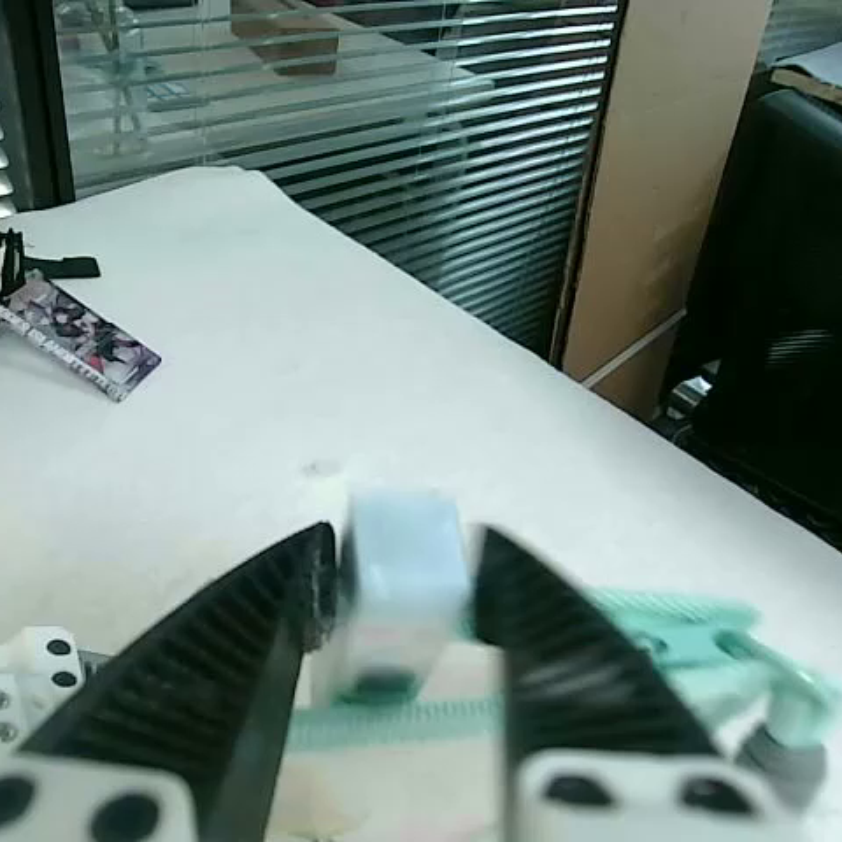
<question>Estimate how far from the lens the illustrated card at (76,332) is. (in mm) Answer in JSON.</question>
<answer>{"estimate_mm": 492}</answer>
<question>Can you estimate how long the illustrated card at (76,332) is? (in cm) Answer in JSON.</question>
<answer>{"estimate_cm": 9.4}</answer>
